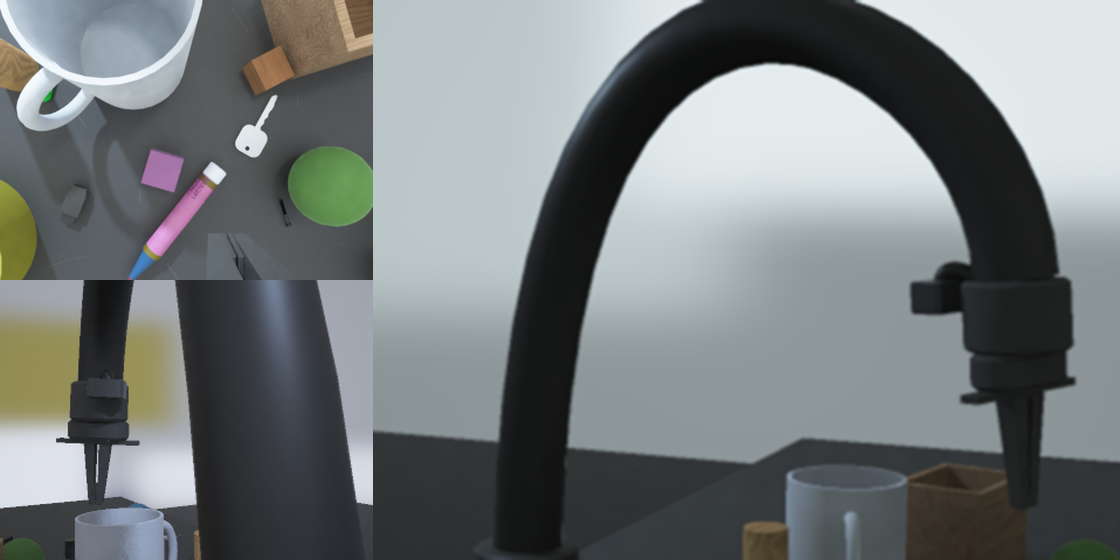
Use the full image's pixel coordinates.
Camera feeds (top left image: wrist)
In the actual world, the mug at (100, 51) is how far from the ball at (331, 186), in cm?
Best guess: 20.0 cm.
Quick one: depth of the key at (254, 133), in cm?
Close to 23.4 cm.
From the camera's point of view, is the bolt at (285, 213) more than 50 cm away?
no
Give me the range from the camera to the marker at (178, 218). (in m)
I'd estimate 0.217 m.
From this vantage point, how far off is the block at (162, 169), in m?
Looks like 0.206 m.
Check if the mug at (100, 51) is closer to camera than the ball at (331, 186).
no
